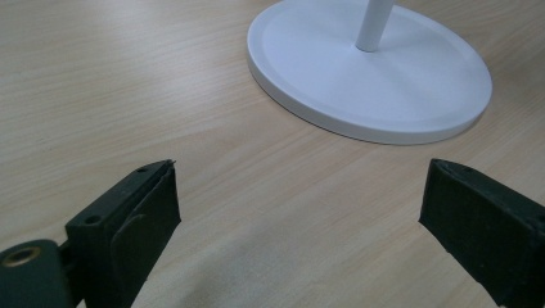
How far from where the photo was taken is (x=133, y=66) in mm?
224

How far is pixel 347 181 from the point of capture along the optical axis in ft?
0.56

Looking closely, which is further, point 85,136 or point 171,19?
point 171,19

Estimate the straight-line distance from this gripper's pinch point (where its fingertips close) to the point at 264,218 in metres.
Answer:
0.05

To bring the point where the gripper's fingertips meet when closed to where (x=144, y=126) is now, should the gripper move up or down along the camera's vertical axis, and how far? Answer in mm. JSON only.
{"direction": "up", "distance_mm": 26}

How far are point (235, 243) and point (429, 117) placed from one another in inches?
6.16

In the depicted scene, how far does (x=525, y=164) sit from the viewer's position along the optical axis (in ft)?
0.62

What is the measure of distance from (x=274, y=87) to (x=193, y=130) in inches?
2.58

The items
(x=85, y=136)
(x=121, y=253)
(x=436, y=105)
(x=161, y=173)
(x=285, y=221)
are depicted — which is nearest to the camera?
(x=121, y=253)

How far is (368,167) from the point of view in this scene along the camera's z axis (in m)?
0.18

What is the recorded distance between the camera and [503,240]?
0.06m

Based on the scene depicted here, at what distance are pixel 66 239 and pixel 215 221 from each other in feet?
0.24

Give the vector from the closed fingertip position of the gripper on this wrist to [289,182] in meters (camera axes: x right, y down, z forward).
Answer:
(0.001, 0.010, 0.054)

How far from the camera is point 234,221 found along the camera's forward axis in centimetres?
15.0

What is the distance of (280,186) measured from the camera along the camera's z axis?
165mm

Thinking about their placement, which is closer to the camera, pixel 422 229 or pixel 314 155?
pixel 422 229

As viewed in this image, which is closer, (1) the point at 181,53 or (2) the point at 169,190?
(2) the point at 169,190

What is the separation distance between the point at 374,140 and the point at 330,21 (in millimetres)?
144

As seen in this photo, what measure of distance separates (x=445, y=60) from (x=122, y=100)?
10.45 inches

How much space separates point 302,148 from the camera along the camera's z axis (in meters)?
0.18

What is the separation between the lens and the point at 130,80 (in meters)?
0.21

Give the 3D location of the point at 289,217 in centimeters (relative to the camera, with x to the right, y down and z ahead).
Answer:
(0.9, 3.5, 15.4)

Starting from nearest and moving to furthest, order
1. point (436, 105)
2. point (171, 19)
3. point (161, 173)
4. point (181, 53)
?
point (161, 173), point (436, 105), point (181, 53), point (171, 19)

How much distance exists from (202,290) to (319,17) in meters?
0.26

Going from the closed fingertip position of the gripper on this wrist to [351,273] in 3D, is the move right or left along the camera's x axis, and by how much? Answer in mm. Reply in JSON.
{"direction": "right", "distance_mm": 29}

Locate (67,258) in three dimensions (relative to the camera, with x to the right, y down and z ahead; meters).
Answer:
(-0.045, 0.023, 0.061)

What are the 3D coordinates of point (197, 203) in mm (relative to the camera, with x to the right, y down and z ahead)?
(-42, 27, 155)
